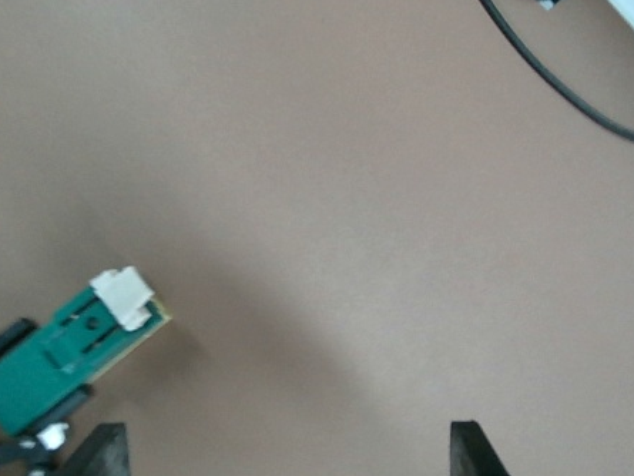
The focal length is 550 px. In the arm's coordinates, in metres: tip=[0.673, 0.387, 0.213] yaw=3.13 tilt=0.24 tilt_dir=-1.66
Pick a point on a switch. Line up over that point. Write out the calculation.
Switch: pixel (67, 349)
Going straight down, the gripper lands at: (302, 367)
Error right in the picture ≈ -0.147 m
Error up in the picture ≈ 0.016 m
Picture right, in the arm's axes = (cos(yaw), sin(yaw)) = (cos(3.13), sin(3.13)) = (-1.000, 0.012)
Picture up, in the arm's axes = (-sin(yaw), cos(yaw)) = (-0.012, -1.000)
Move = error right × picture right + error up × picture up = -0.147 × (-1.000, 0.012) + 0.016 × (-0.012, -1.000) = (0.147, -0.018) m
New position = tip + move = (0.673, 0.387) + (0.147, -0.018) = (0.820, 0.369) m
Length of the move = √(0.147² + (-0.018)²) = 0.148 m
Lined up before the move (within 0.02 m)? 0.148 ≥ 0.02, so no
